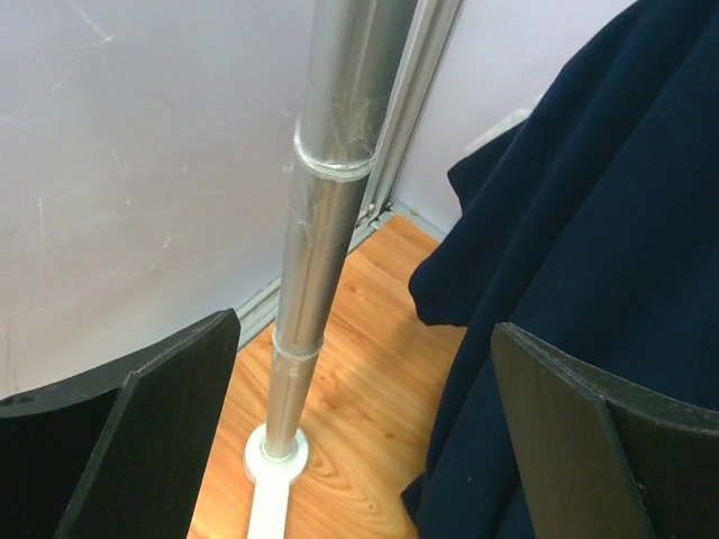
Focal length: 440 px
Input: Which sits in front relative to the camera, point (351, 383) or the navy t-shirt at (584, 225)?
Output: navy t-shirt at (584, 225)
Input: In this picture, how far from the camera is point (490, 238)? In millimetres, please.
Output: 318
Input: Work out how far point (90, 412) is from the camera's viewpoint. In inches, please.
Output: 2.8
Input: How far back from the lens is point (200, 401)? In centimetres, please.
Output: 11.8
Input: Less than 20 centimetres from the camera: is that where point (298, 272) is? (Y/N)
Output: Y
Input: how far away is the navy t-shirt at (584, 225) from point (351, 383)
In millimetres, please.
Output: 317
